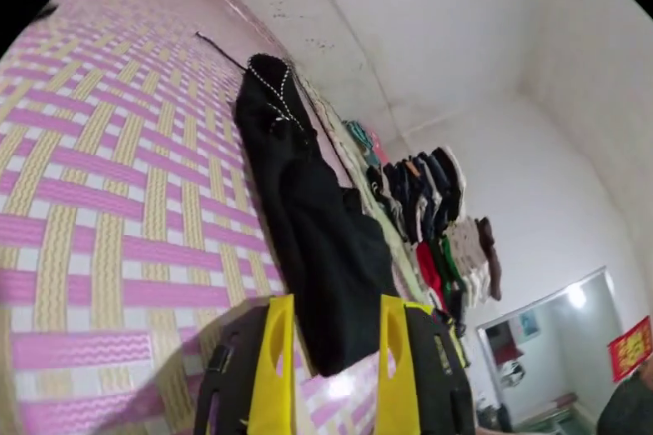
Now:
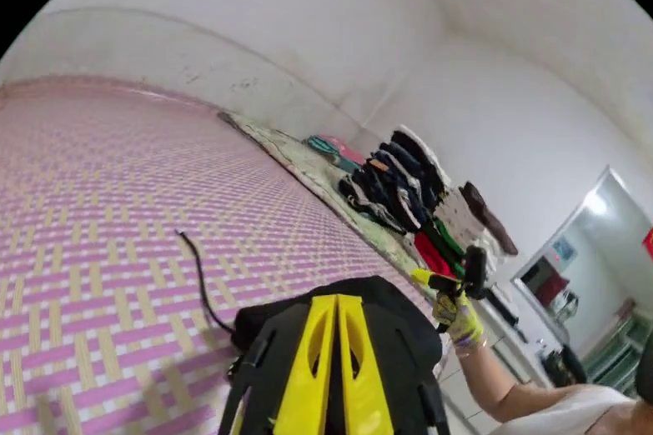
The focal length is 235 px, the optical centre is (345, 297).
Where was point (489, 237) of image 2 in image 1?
[486, 271]
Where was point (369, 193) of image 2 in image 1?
[393, 188]
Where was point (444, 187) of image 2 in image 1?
[459, 216]
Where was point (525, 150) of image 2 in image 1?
[537, 220]
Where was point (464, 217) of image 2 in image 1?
[471, 245]
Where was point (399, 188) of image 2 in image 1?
[422, 197]
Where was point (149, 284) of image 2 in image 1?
[198, 122]
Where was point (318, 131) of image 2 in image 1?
[362, 119]
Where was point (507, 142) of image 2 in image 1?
[524, 206]
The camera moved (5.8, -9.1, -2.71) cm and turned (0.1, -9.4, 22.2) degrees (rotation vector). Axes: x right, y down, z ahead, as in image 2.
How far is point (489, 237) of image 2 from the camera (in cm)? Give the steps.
Same point in image 1: (486, 271)
Lens distortion: too large to triangulate
Depth ~ 69.9 cm
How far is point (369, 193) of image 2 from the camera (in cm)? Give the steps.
Same point in image 1: (393, 188)
Lens distortion: too large to triangulate
Depth ~ 87.7 cm
